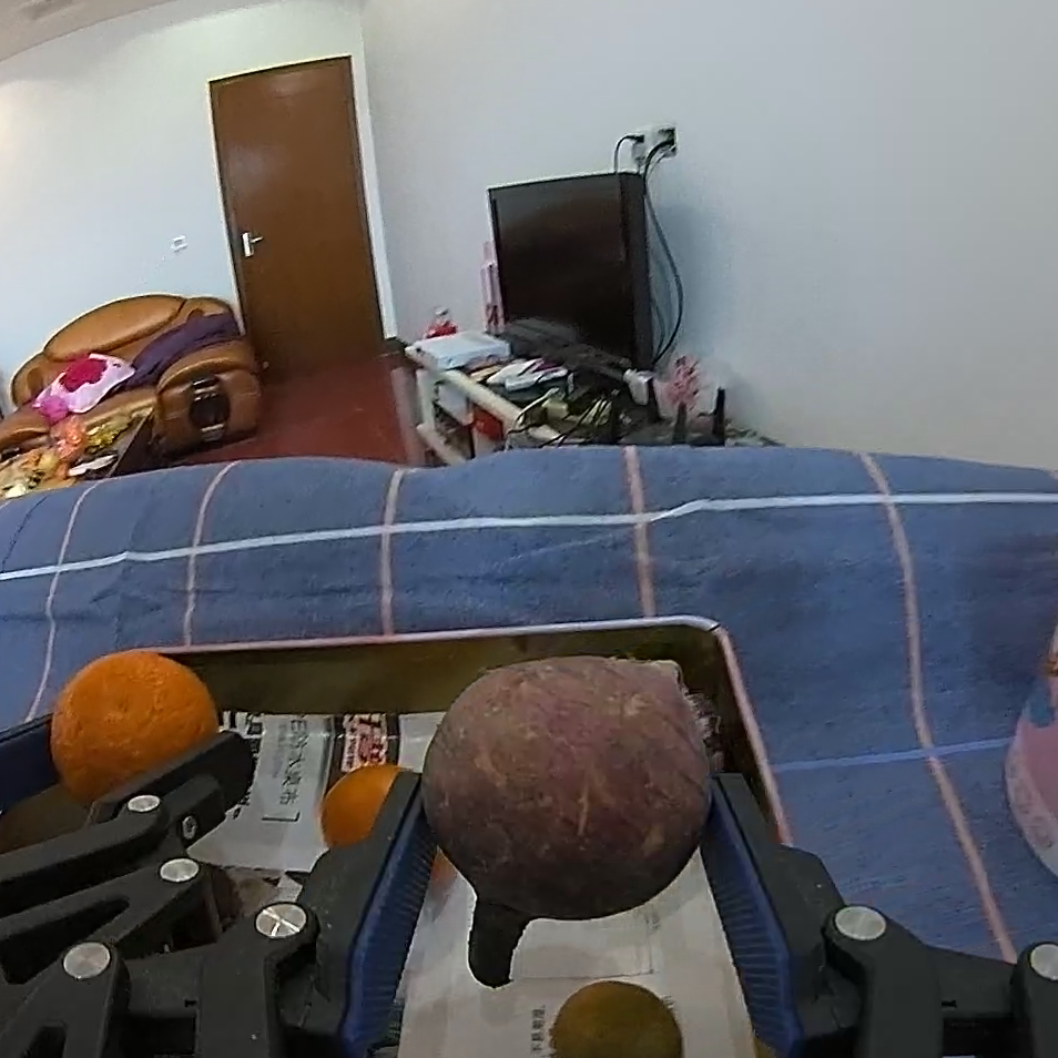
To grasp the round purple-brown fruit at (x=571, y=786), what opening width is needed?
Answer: 4.2 centimetres
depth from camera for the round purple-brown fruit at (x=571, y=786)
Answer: 8.9 centimetres
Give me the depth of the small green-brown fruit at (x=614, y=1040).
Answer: 11.6 centimetres
